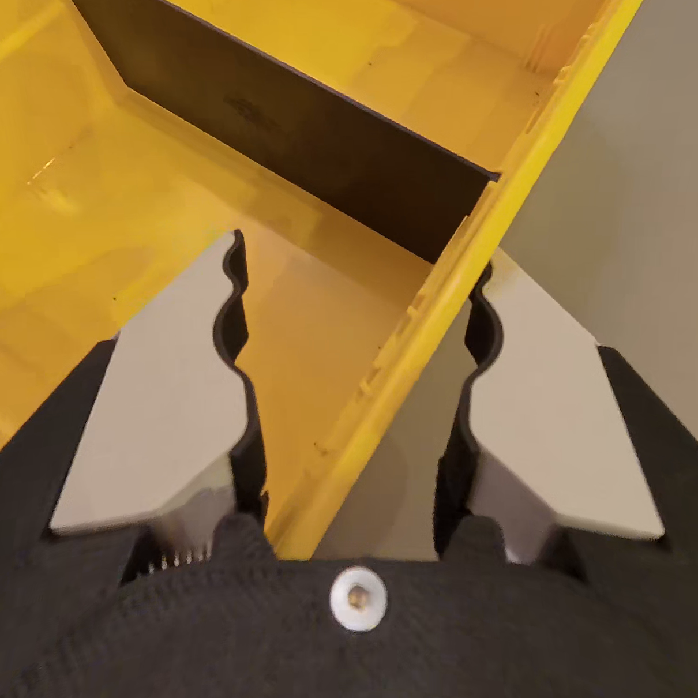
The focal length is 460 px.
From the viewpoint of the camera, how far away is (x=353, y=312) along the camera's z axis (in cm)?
19.8

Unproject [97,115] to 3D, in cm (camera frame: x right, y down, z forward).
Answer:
(-12.6, -11.9, 21.8)

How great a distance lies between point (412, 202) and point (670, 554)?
134mm

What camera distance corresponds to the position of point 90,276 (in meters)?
0.203

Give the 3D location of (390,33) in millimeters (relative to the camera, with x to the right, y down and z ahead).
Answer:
(23, -176, 232)

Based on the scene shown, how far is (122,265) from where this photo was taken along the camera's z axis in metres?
0.204

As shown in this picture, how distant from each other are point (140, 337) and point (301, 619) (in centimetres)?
6.1

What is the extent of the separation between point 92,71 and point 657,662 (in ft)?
0.885

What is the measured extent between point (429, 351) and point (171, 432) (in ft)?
0.180

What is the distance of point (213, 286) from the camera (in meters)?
0.104

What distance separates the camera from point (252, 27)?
0.232 metres

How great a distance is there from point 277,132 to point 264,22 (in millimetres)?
109

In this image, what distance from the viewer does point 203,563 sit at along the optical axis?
0.057 m

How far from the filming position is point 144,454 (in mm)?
73

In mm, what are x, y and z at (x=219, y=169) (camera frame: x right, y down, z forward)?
(-63, -89, 215)

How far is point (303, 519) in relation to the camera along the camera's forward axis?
101 mm

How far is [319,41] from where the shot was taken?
9.07 inches
